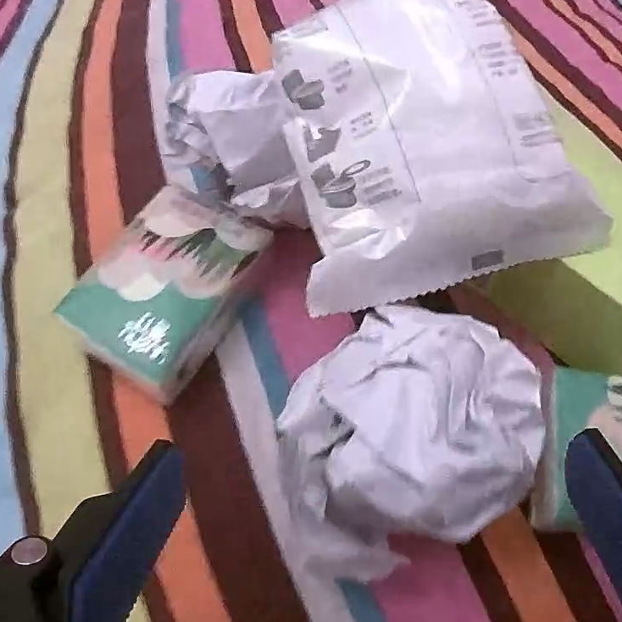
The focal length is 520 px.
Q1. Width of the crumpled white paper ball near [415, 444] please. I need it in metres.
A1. The breadth of the crumpled white paper ball near [415, 444] is about 0.068 metres.

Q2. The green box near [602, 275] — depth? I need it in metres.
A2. The distance between the lens and the green box near [602, 275] is 0.148 metres.

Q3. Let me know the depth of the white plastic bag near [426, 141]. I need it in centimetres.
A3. The distance from the camera to the white plastic bag near [426, 141] is 13.1 centimetres.

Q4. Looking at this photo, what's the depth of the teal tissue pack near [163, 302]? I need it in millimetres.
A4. The estimated depth of the teal tissue pack near [163, 302] from the camera is 160 millimetres.

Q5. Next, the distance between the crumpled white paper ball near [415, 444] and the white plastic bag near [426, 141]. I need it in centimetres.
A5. Taking depth into account, the crumpled white paper ball near [415, 444] and the white plastic bag near [426, 141] are 7.7 centimetres apart.

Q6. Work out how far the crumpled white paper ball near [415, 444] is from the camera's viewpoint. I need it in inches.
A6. The distance from the camera to the crumpled white paper ball near [415, 444] is 4.2 inches.

